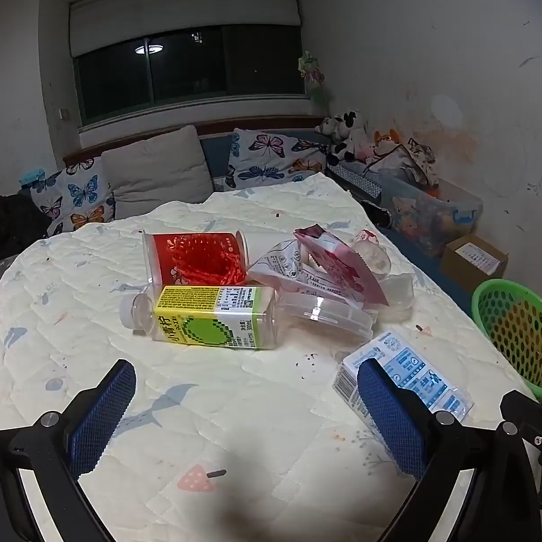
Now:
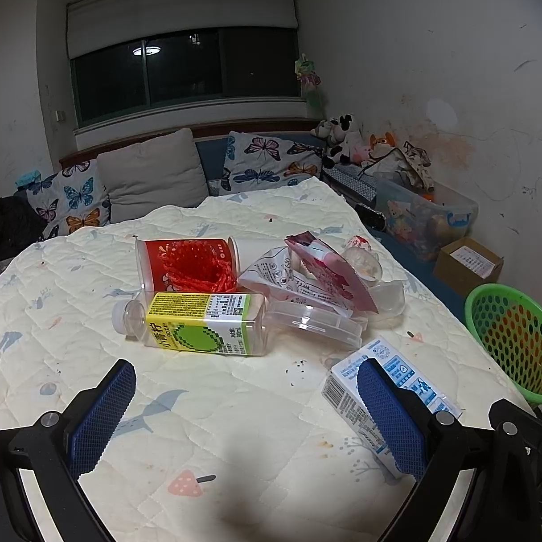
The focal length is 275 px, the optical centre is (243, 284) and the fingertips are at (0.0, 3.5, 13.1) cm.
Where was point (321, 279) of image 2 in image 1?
[330, 271]
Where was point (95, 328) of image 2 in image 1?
[102, 322]
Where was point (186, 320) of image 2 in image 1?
[196, 313]
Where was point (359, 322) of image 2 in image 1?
[370, 314]
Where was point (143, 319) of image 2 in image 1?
[152, 312]
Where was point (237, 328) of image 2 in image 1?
[248, 321]
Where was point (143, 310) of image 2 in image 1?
[151, 304]
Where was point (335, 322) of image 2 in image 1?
[347, 314]
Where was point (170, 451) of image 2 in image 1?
[181, 446]
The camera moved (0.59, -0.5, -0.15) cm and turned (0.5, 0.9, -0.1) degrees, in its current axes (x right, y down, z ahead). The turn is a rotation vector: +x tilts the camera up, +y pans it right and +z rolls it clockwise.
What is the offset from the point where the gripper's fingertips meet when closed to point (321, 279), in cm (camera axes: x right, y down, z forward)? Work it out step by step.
Match in image 1: (330, 271)
Lens distortion: small
Without the rotation = (330, 271) rotated by (-0.5, -0.9, 0.1) degrees = (325, 274)
Shift in y = 274 - 279 = -5 px, too small to triangulate
Depth by eye: about 23.8 cm
Right of the camera: about 6.9 cm
Down from the camera: about -0.5 cm
From the fingertips = (right, down, depth) - fingertips = (6.9, -0.5, 23.8) - (0.0, 3.5, 13.1) = (6.9, -4.0, 10.7) cm
Would closing now pinch that exact spot? no
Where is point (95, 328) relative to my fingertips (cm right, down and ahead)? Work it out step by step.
Match in image 1: (102, 322)
Lens distortion: too large to triangulate
Depth by eye: about 31.3 cm
Right of the camera: about -19.1 cm
Down from the camera: about 5.6 cm
From the fingertips = (right, down, depth) - fingertips = (-19.1, 5.6, 31.3) - (0.0, 3.5, 13.1) = (-19.1, 2.1, 18.2) cm
Would closing now pinch that exact spot? no
